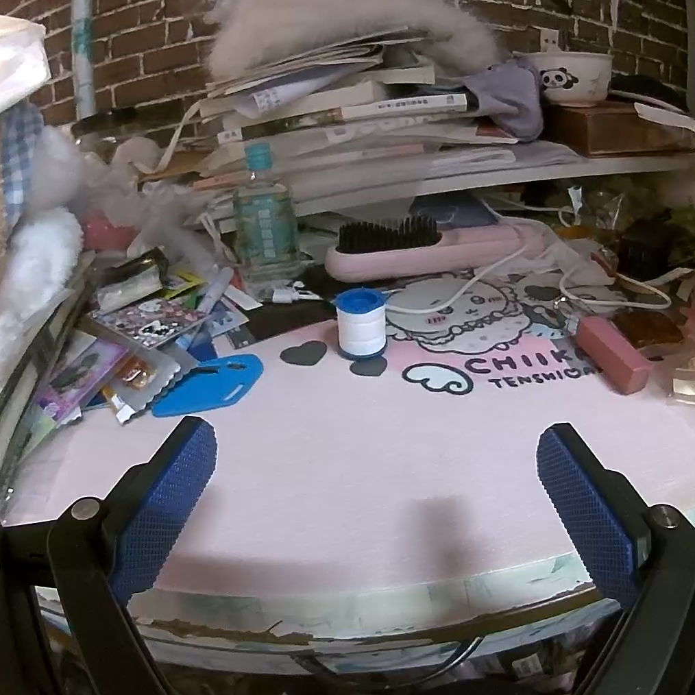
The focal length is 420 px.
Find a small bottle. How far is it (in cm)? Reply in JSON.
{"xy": [267, 247], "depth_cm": 34.6}
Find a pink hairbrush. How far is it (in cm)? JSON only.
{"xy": [370, 253], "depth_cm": 32.4}
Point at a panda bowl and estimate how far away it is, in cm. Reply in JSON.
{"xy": [571, 77], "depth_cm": 36.8}
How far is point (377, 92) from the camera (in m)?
0.380
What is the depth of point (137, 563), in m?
0.063
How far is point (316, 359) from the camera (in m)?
0.255
